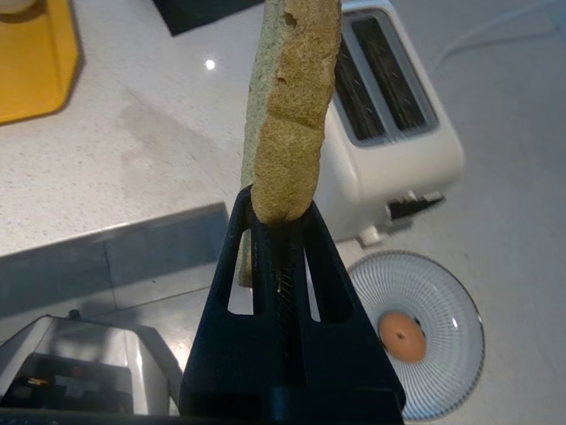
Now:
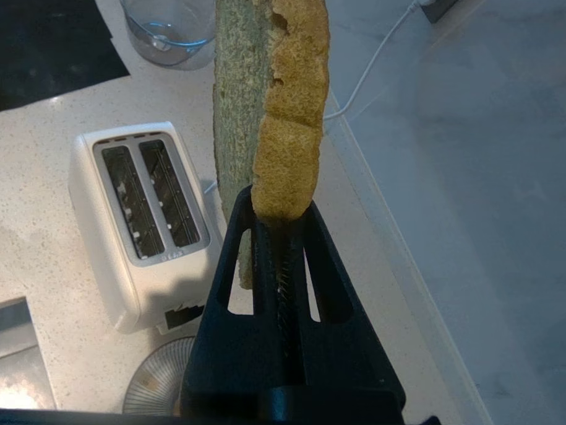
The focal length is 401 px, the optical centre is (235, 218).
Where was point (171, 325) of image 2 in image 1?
[395, 216]
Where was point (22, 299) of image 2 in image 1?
[222, 205]
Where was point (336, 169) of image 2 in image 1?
out of view
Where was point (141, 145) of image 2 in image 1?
[353, 25]
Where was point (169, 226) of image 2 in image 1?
[389, 108]
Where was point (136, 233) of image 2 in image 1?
[353, 115]
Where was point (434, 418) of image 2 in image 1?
out of view
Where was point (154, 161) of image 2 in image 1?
[369, 40]
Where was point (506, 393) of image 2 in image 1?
out of view
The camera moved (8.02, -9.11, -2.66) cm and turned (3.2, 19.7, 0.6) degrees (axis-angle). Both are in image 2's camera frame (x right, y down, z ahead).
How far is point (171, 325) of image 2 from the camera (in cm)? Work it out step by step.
In image 1: (395, 216)
Lens distortion: small
Without the rotation = (395, 216) rotated by (-3.2, -19.7, -0.6) degrees = (250, 237)
Disparity in y = 237 - 325 = -88 px
Pixels from centre = 237 - 218 = 19 px
Depth = (focal length * move down - pixels from centre * move ahead) / disparity = (401 * (-9.11) - 19 * (-2.66)) / (-88) = (-3653.11 - (-50.54)) / (-88) = -3602.57 / (-88) = 40.9 cm
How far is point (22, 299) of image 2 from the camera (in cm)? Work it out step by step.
In image 1: (222, 205)
Lens distortion: small
Without the rotation = (222, 205) rotated by (-3.2, -19.7, -0.6) degrees = (77, 228)
Disparity in y = 228 - 299 = -71 px
Pixels from centre = 228 - 218 = 10 px
Depth = (focal length * move down - pixels from centre * move ahead) / disparity = (401 * (-9.11) - 10 * (-2.66)) / (-71) = (-3653.11 - (-26.6)) / (-71) = -3626.51 / (-71) = 51.1 cm
